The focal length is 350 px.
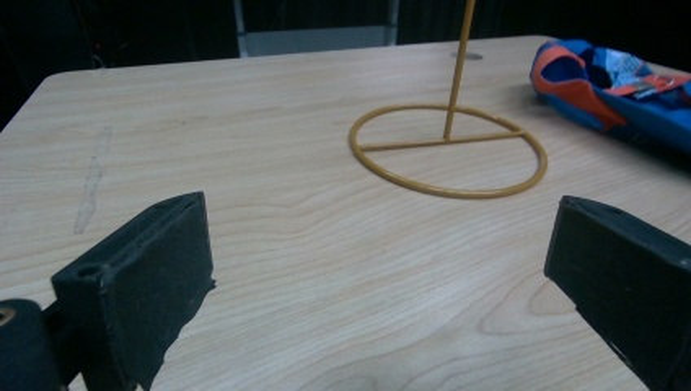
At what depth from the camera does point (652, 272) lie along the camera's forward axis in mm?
66

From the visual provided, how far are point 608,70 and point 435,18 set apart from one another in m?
2.17

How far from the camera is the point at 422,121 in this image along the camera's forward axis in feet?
1.10

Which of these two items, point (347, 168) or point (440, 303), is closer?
point (440, 303)

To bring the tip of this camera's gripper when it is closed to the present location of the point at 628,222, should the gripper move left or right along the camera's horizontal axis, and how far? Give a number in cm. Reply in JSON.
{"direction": "right", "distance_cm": 5.1}

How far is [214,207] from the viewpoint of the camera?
0.721 feet

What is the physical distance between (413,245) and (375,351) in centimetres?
6.8

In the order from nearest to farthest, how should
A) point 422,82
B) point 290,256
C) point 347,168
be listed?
point 290,256 < point 347,168 < point 422,82

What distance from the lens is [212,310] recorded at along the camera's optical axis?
0.16 m

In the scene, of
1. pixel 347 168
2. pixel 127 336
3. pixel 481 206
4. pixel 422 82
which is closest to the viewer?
pixel 127 336

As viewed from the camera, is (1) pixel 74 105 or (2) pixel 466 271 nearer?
(2) pixel 466 271

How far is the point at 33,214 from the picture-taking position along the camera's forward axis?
8.29 inches

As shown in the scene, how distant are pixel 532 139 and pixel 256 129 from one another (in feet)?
0.79

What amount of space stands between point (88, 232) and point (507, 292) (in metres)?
0.23

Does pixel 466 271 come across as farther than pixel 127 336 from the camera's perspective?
Yes

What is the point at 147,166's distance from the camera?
0.26m

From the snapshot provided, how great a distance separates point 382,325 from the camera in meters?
0.15

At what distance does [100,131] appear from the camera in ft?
0.99

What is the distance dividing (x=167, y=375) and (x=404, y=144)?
0.22 metres

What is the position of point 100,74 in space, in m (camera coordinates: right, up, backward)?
(-0.301, 0.149, -0.432)

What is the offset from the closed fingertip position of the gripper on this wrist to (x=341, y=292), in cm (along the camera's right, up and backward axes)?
(-1.2, -4.0, -5.6)

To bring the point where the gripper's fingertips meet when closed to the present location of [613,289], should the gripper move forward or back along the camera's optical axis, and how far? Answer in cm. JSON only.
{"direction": "back", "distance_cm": 3.8}

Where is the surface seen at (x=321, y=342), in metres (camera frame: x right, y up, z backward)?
(-0.009, -0.062, -0.147)

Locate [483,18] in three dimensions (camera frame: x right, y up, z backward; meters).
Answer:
(0.937, 1.187, -2.357)

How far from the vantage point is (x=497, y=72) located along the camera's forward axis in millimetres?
476

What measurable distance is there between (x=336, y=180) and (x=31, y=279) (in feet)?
0.57

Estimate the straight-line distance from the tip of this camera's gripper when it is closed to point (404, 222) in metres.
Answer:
0.10
